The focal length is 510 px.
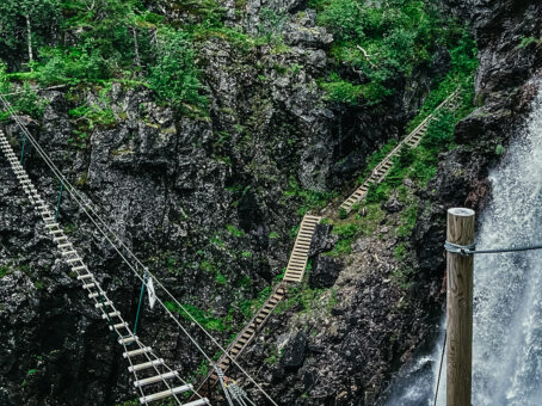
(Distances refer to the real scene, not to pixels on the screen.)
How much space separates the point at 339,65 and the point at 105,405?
58.4ft

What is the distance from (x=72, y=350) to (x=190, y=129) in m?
9.31

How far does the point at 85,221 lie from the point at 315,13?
1533 cm

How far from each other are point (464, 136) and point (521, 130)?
7.71 feet

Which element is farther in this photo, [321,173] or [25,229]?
[321,173]

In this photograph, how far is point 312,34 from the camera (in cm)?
2601

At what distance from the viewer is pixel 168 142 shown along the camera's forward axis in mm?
21827

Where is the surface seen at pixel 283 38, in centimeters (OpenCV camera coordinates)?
(78, -838, 2585)

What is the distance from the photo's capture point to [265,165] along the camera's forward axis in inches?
938

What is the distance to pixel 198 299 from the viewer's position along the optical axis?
2164 centimetres

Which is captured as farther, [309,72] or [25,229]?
[309,72]

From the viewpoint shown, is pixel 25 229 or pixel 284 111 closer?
pixel 25 229

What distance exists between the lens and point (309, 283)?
2142 centimetres

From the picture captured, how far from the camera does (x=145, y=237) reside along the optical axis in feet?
70.1

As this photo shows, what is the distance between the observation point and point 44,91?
21174 mm

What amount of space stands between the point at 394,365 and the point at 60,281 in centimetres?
1240

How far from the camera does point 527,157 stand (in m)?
17.6

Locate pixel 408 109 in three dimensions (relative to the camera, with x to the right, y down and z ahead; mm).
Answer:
(7182, -4858, 25337)

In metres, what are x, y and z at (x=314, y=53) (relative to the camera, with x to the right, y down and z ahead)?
(2.31, -7.57, 25.35)

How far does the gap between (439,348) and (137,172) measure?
1350 cm

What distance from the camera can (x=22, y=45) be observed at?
78.5 feet
